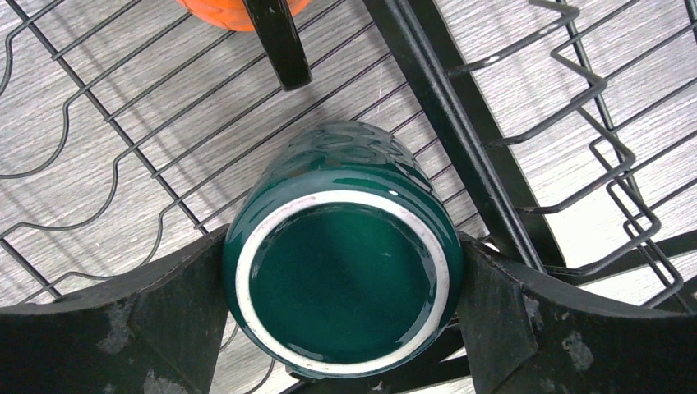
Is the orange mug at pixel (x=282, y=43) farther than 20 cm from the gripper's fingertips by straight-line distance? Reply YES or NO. NO
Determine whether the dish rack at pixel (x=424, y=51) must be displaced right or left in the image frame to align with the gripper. left
